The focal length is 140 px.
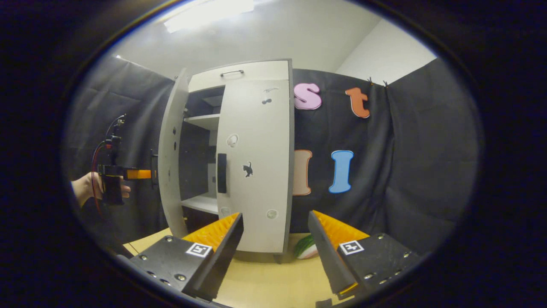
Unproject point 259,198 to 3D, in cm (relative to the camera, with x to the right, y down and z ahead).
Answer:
(-5.3, 16.2, 45.5)

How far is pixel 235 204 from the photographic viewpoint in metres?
0.46

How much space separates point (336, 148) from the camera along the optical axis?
0.81 meters

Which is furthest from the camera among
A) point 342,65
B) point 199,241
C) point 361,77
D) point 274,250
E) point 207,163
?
point 342,65

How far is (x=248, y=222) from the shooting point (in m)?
0.45

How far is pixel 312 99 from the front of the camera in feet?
2.66

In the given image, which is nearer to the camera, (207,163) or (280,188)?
(280,188)

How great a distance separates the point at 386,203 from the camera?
729mm

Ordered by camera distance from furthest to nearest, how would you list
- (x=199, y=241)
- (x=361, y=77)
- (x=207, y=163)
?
(x=361, y=77) > (x=207, y=163) > (x=199, y=241)

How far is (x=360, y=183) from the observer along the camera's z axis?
79.8cm

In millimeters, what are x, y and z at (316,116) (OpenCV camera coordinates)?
(266, -294, 811)

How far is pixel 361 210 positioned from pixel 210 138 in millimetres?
1194

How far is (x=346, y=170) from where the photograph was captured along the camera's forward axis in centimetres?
80.6

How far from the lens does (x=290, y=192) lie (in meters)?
0.45

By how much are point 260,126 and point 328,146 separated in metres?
0.52

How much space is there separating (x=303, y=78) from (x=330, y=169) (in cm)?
75.2

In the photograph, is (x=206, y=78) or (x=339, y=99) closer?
(x=206, y=78)

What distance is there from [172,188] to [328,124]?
0.93 metres

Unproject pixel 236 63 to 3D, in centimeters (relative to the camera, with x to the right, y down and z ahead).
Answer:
(-18.3, -51.7, 50.7)

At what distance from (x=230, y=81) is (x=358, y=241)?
2.202 ft

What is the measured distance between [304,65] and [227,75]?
2.05 m

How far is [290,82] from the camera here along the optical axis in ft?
1.55

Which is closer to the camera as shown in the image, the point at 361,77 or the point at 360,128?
the point at 360,128
